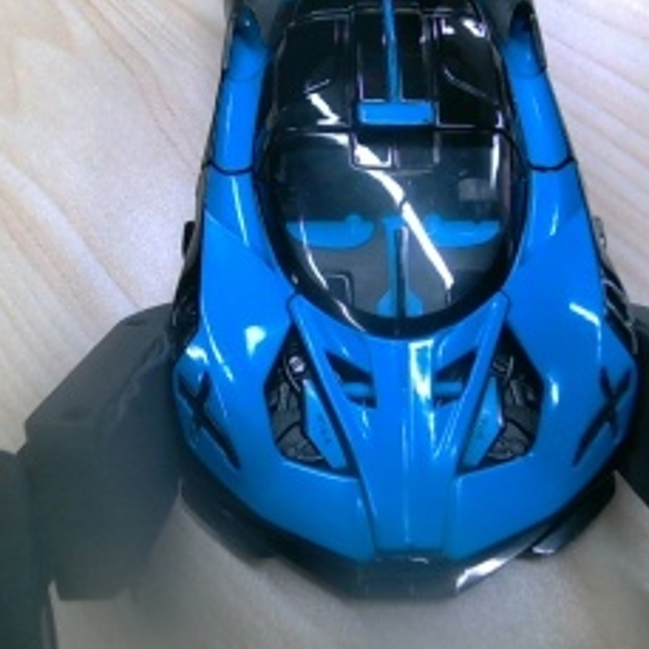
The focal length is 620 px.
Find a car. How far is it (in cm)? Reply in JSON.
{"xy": [406, 372], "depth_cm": 7.6}
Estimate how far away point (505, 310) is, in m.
0.079
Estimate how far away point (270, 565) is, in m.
0.094
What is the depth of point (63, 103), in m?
0.146
